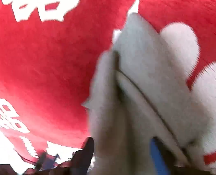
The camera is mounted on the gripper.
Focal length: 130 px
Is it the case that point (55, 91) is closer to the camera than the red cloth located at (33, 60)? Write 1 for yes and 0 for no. 0
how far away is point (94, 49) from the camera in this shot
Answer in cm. Roughly 26.3 cm.
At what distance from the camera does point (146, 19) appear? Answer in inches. 5.3 in or so.
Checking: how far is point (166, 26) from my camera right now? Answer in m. I'd say 0.110 m.
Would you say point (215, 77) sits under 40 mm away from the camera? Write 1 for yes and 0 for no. 0
